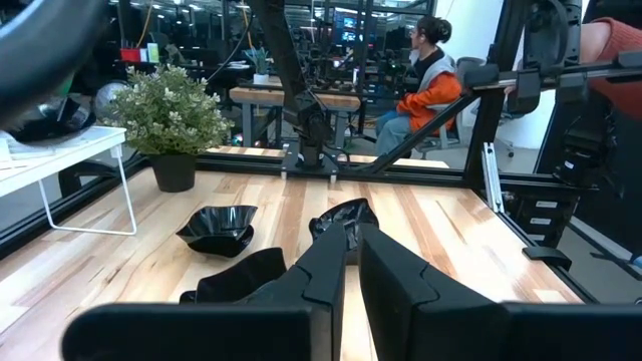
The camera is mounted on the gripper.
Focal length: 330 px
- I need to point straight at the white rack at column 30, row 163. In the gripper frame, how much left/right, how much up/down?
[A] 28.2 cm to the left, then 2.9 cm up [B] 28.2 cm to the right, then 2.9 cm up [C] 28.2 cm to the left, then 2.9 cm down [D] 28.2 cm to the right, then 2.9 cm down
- C
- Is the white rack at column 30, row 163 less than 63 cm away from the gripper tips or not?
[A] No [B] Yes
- B
